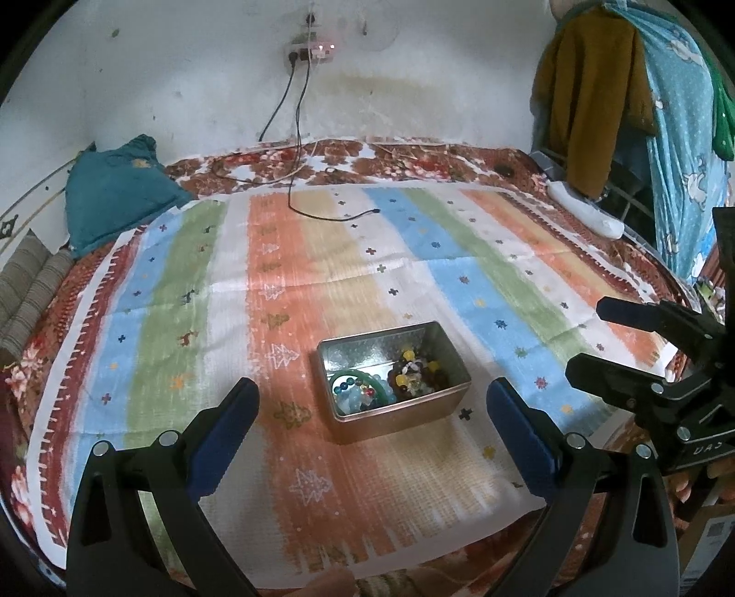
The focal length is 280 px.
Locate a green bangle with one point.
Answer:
[356, 379]

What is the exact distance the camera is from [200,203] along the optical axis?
2.077ft

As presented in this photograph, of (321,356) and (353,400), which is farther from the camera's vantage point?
(353,400)

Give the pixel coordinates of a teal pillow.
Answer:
[115, 193]

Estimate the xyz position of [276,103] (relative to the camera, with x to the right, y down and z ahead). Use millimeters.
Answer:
(-354, -741, 811)

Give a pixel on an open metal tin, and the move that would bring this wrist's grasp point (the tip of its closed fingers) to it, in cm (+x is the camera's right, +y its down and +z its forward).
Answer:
(453, 363), offset (8.9, 3.2, 16.6)

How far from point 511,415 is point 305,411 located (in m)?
0.246

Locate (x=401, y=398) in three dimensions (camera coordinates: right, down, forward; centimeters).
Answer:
(3.4, 11.0, 31.1)

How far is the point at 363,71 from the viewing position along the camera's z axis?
0.805 metres

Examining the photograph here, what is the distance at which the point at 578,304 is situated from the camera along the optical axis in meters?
0.479

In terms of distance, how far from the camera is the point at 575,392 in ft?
1.029

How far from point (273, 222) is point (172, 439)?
590mm

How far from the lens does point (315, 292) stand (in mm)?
435

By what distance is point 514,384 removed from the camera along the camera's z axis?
0.329 m

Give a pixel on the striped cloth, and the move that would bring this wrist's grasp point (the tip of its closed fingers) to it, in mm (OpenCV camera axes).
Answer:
(285, 285), offset (-139, -63, 309)

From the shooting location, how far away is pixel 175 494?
45mm

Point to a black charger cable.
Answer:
(327,219)

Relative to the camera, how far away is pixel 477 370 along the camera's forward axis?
13.56 inches

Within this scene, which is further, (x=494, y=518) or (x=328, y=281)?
(x=328, y=281)

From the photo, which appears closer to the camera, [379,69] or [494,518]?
[494,518]

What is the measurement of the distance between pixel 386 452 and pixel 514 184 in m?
1.149

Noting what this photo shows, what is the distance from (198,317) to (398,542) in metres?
0.385
